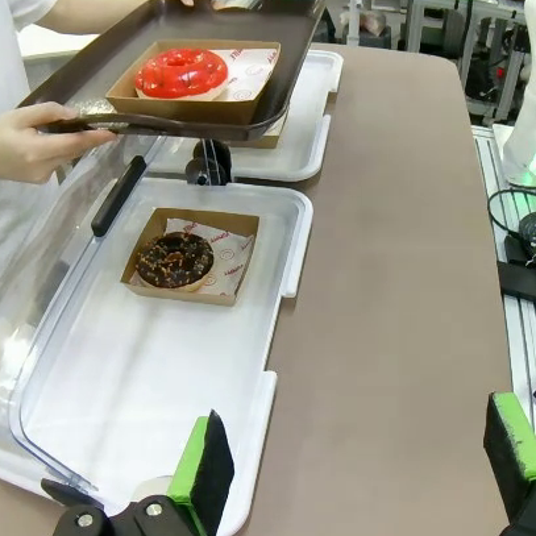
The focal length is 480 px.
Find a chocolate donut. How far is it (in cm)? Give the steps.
Location: (175, 260)
Edges: (138, 256), (213, 264)
Apparent span = sqrt((213 - 138)**2 + (264 - 256)**2) = 75 px
Real span ~ 9.1 cm
Depth = focal length * real span / apparent span = 480 * 9.1 / 75 = 58.2 cm
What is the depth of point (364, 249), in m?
0.61
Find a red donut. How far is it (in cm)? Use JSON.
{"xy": [158, 82], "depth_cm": 45.0}
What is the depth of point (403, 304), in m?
0.55
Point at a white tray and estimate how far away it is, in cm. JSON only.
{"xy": [125, 368], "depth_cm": 48.4}
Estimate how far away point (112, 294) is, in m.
0.55
